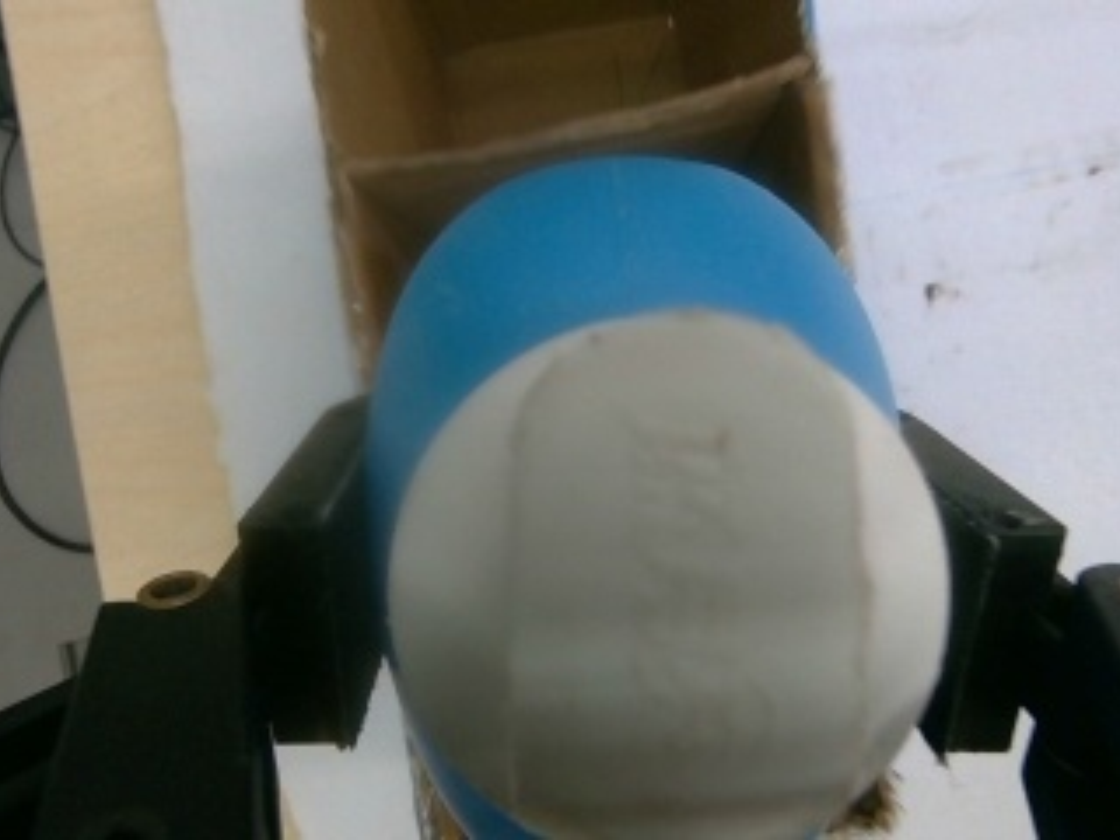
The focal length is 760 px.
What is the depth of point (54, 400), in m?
1.091
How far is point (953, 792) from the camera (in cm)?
30.5
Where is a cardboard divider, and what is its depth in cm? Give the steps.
Pixel: (568, 134)
Opposite edges: (333, 192), (828, 118)
Apparent size = sqrt((828 - 333)^2 + (192 - 118)^2) = 501 px
True size ≈ 9.8 cm
Distance = focal length * true size / apparent size = 760 * 9.8 / 501 = 14.9 cm
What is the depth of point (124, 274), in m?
0.356
